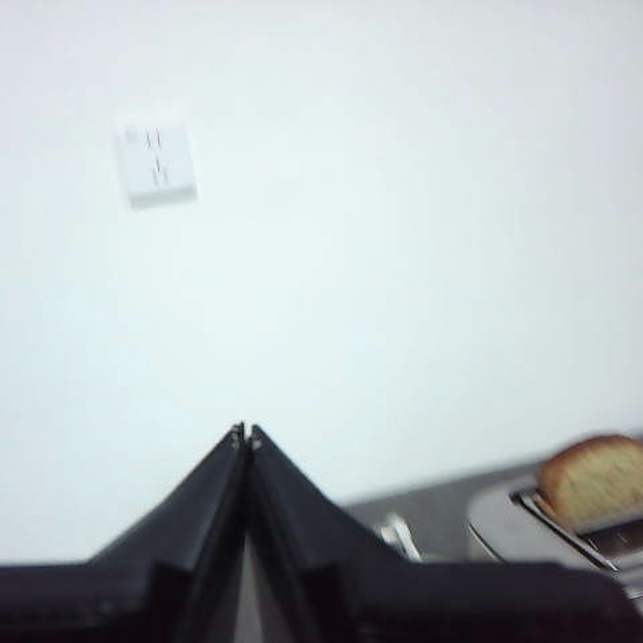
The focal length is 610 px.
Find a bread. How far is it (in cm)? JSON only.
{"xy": [603, 476], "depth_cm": 49.8}
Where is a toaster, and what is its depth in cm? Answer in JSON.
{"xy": [511, 525], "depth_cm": 48.4}
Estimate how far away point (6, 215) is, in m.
0.758
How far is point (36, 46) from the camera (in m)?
0.735
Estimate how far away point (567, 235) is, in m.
0.904
